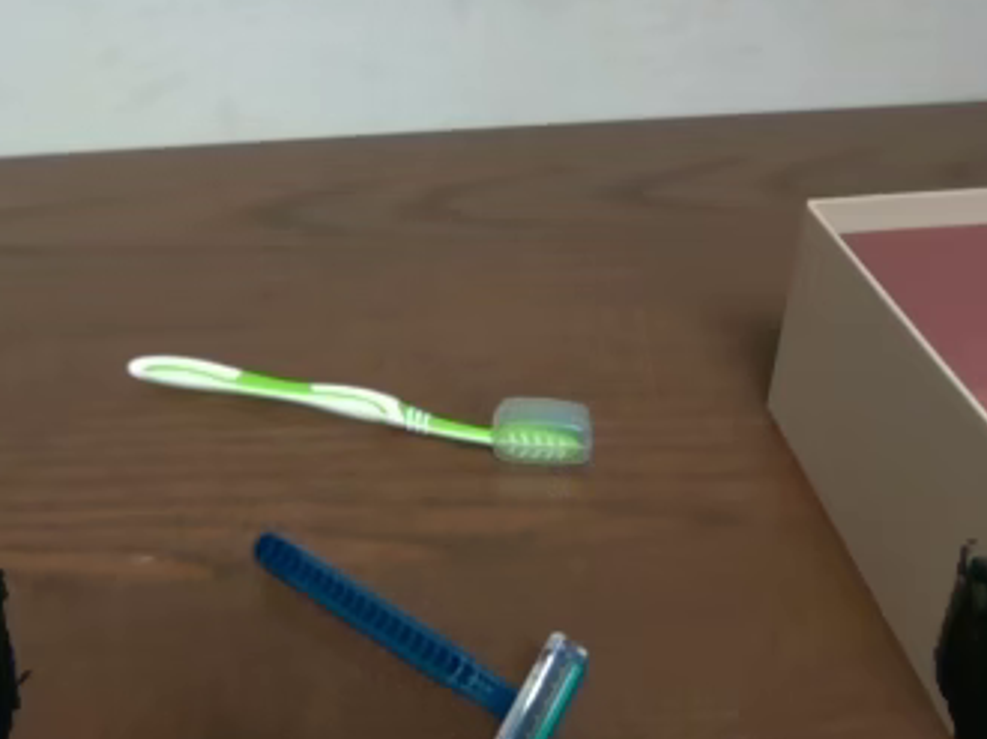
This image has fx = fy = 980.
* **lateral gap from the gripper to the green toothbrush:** Right 3 centimeters.
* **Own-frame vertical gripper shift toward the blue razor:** Down.
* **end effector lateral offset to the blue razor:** Right 2 centimeters.
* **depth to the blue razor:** 26 centimeters.
